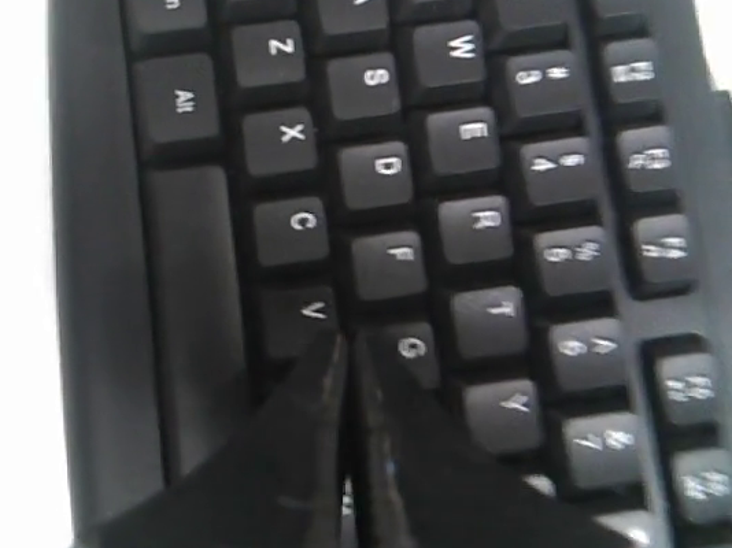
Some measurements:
Judging by eye, the keyboard seen at 384,171 is 138 mm from the camera.
From the lens, the point at 650,250 is about 142 mm away.
The range from the camera to the point at 55,399 is 149 mm.
Measured from the camera, the closer of the point at 278,497 and the point at 76,515 is the point at 278,497.
Straight-line distance, the keyboard seen at 384,171 to the point at 76,515: 93 mm.
The distance between the lens and the point at 672,369 is 140 mm.
